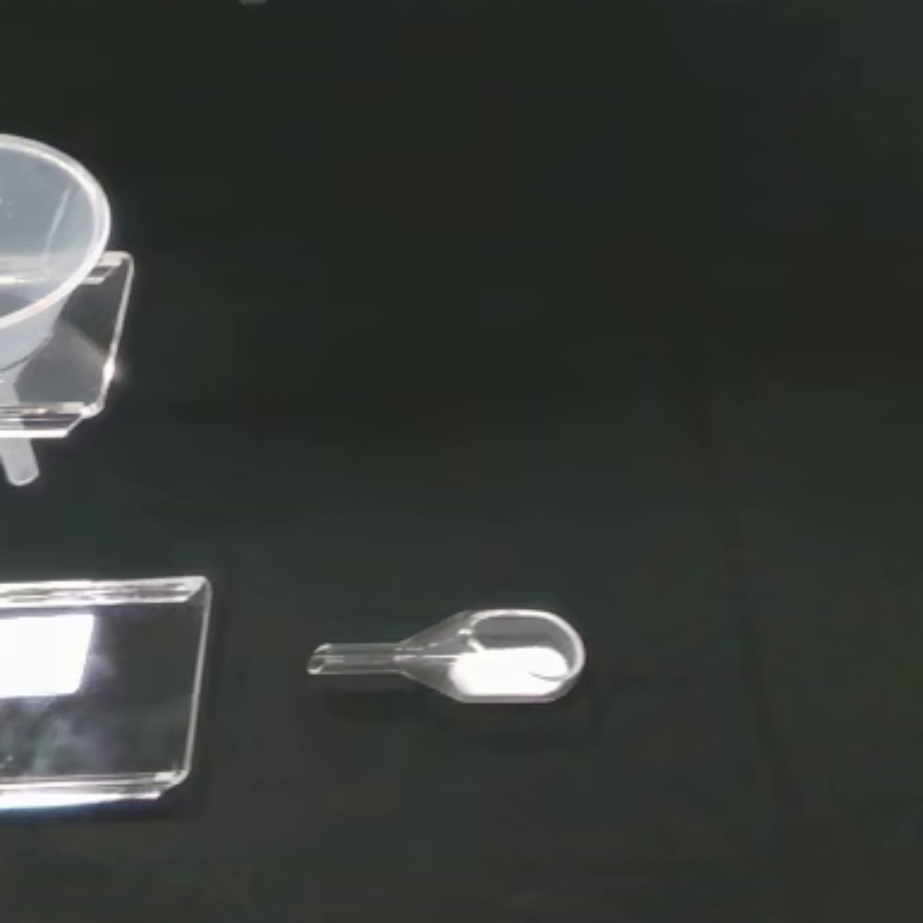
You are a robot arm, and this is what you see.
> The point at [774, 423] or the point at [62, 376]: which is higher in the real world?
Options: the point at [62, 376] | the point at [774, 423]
the point at [62, 376]
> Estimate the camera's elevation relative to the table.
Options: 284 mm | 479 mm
479 mm
